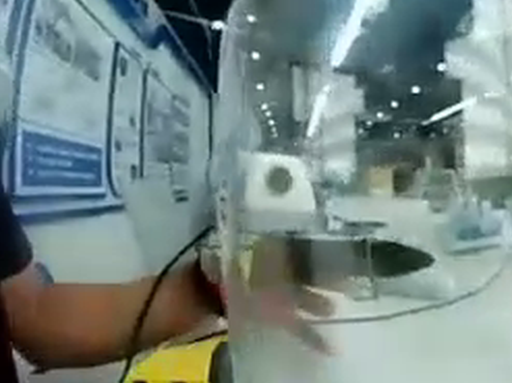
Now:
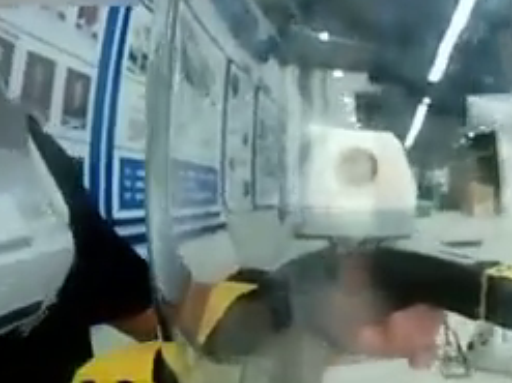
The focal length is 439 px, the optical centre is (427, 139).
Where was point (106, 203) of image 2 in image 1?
[10, 179]
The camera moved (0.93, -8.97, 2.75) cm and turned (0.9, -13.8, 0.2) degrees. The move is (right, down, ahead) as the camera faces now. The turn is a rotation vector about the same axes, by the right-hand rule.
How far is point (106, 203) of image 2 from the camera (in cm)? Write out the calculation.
In image 1: (10, 179)
Lens distortion: too large to triangulate
Estimated depth: about 153.4 cm
